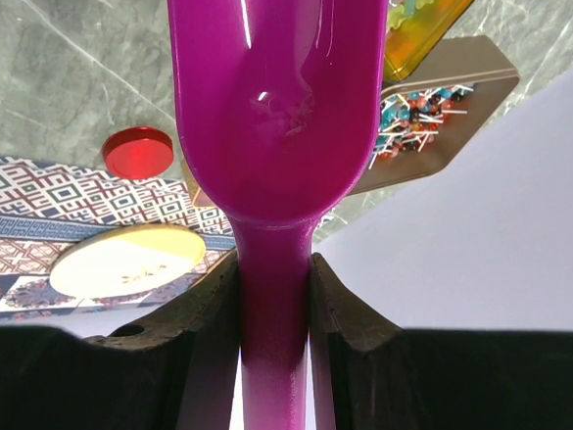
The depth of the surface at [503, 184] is 61 cm.
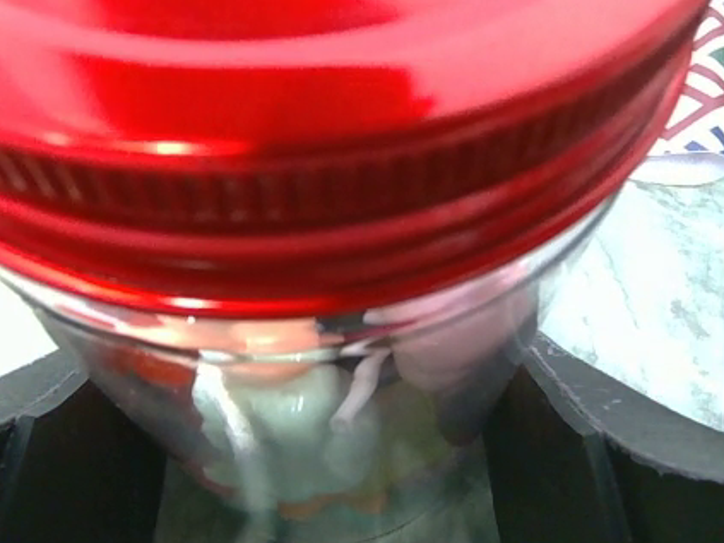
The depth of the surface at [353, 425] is 7 cm.
